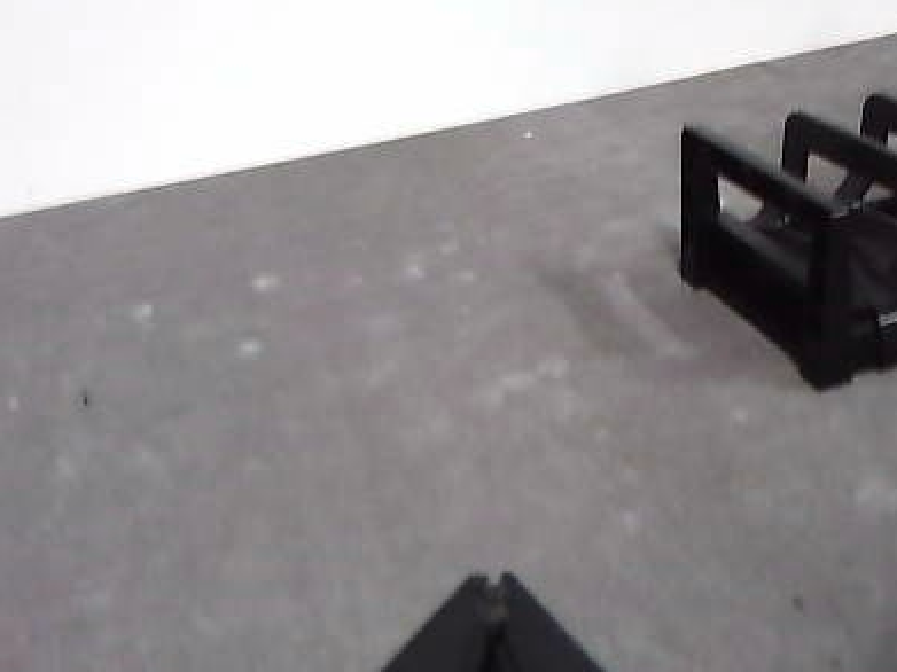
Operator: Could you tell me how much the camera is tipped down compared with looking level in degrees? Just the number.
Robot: 29
